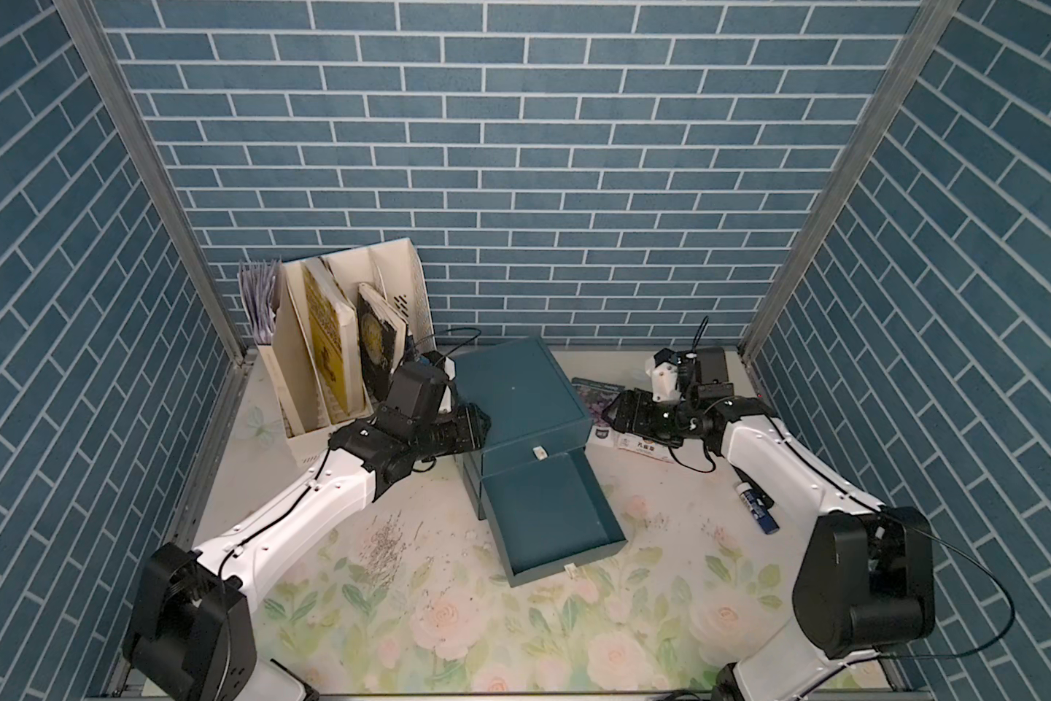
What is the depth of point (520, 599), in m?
0.88
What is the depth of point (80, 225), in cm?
77.0
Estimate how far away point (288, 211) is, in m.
1.01
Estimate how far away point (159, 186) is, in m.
0.94
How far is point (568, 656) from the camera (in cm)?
82.3
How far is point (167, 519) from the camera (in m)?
1.01
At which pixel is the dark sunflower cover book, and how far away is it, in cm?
(382, 329), 100.3 cm
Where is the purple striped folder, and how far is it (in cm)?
(260, 279), 92.5 cm
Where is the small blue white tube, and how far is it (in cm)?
(758, 509), 96.4 cm
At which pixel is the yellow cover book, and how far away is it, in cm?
(338, 343), 95.7 cm
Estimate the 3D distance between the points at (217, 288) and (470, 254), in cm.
53.4
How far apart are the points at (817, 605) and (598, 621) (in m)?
0.42
